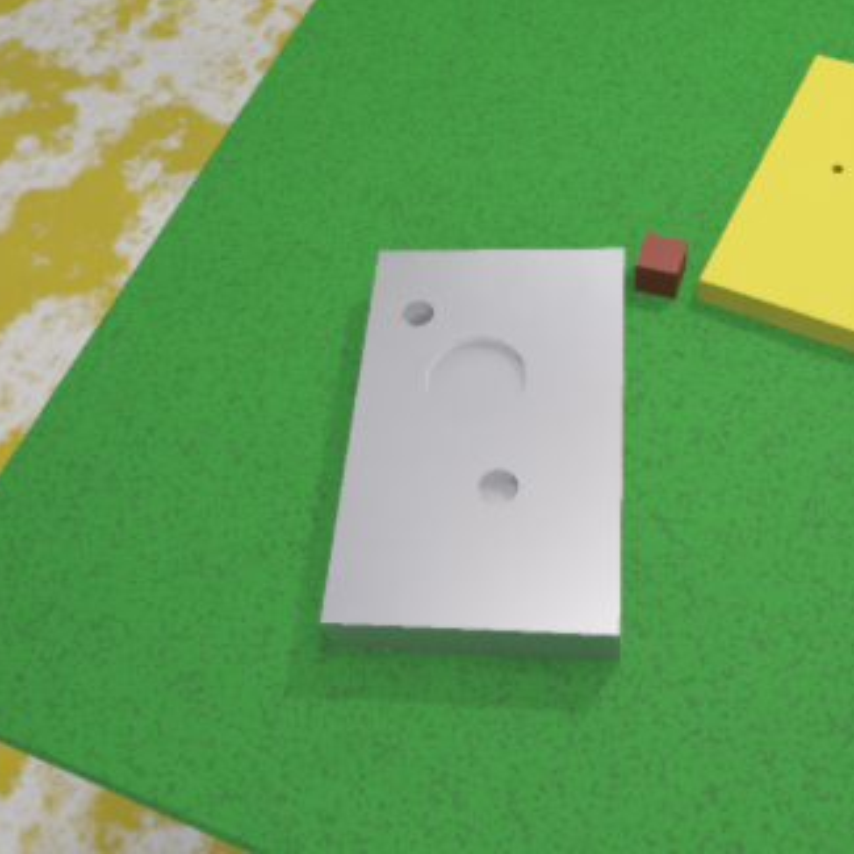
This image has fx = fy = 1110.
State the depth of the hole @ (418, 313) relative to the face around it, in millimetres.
12 mm
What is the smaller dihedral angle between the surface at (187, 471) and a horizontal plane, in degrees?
0°
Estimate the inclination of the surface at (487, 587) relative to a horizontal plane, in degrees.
0°
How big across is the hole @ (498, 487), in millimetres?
17 mm
